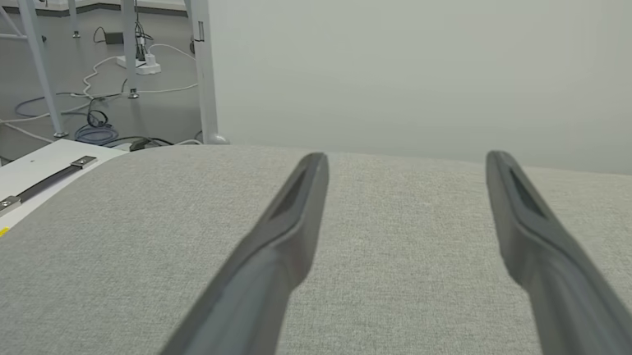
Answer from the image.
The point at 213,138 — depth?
Looks like 828 mm.
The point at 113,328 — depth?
Looks like 297 mm.
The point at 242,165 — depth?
Looks like 489 mm.
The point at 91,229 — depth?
Looks like 396 mm.
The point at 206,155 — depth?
Looks like 518 mm.
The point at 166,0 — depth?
Looks like 2846 mm.
